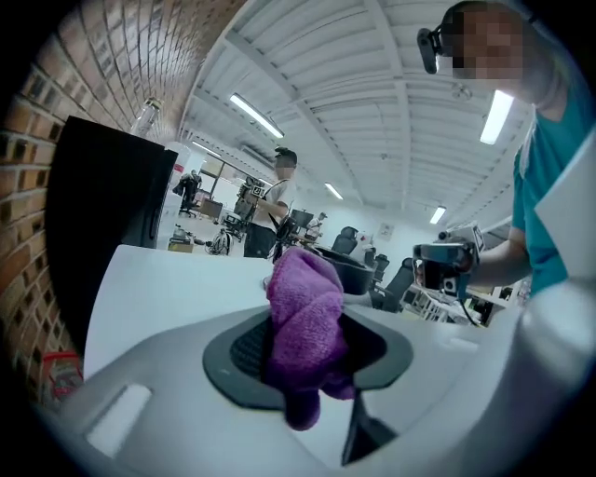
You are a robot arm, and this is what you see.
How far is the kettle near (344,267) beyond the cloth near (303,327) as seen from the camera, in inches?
2.8in, approximately.
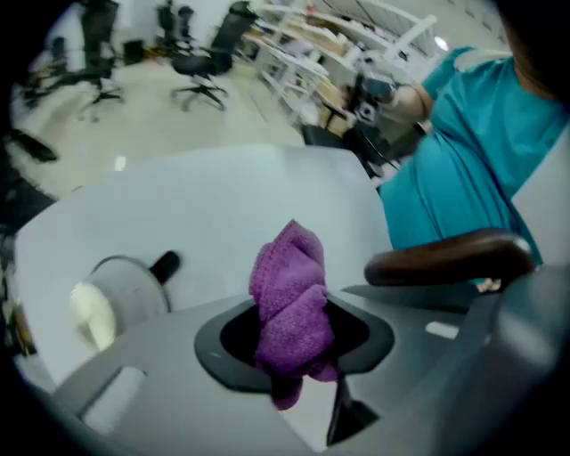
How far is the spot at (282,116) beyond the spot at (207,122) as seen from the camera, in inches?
21.7in, approximately.
